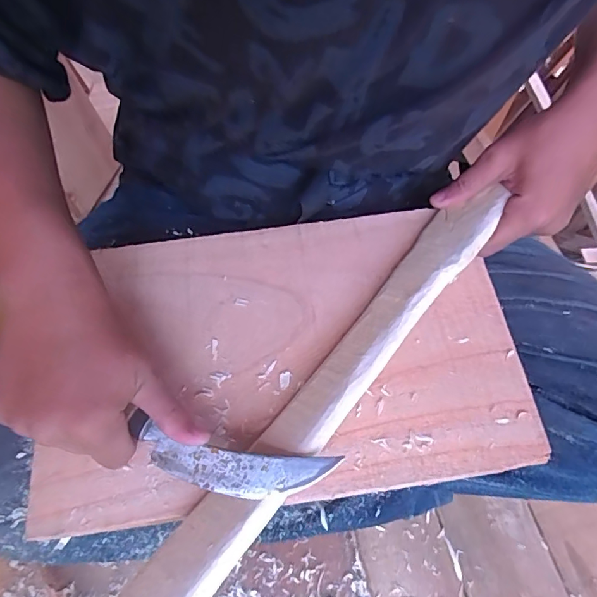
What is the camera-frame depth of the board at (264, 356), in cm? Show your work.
Opposite edges: (32, 458), (529, 385)
Physical span across the line of sight: about 35.6 cm
Span in the image = sqrt((529 - 32)^2 + (458 - 385)^2) = 502 px
Focal length: about 470 px
Distance = focal length * physical span / span in the image = 470 * 35.6 / 502 = 33.3 cm
